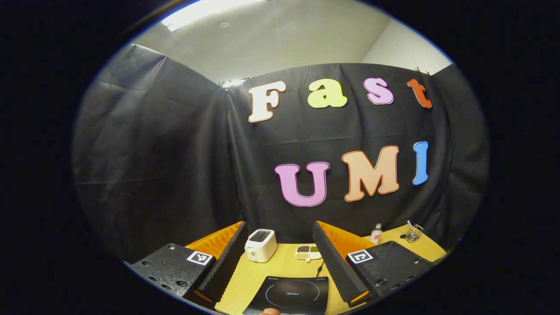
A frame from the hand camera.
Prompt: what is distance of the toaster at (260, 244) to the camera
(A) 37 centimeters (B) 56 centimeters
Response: (B) 56 centimeters

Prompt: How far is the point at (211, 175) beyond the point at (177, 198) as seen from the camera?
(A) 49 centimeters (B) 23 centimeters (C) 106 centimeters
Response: (B) 23 centimeters

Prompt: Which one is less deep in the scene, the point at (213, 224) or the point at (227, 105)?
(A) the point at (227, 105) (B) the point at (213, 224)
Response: (B) the point at (213, 224)

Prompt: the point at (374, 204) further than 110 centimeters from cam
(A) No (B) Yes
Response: (A) No

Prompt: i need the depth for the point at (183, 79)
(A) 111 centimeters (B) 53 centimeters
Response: (B) 53 centimeters

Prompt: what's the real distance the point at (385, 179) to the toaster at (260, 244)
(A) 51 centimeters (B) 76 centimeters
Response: (B) 76 centimeters

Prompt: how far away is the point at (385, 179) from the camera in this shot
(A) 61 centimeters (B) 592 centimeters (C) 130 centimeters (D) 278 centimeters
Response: (A) 61 centimeters

